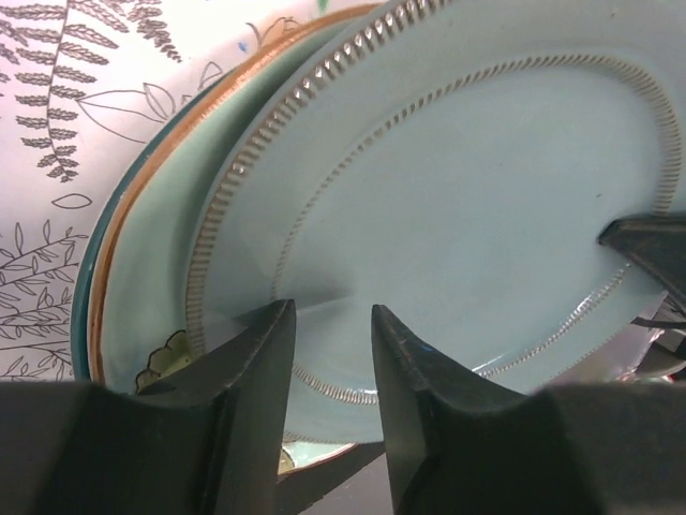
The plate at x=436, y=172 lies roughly 61 mm from the fingertips.
